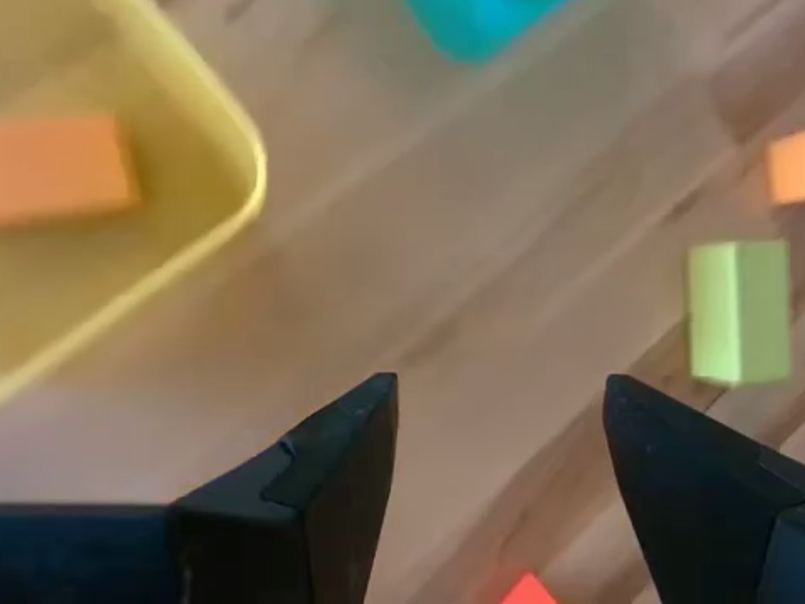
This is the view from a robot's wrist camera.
- end effector aim correction toward the orange block (centimeters; use signs: + is right and up): [-15, +4]
- axial distance tip to the orange block (centimeters): 7
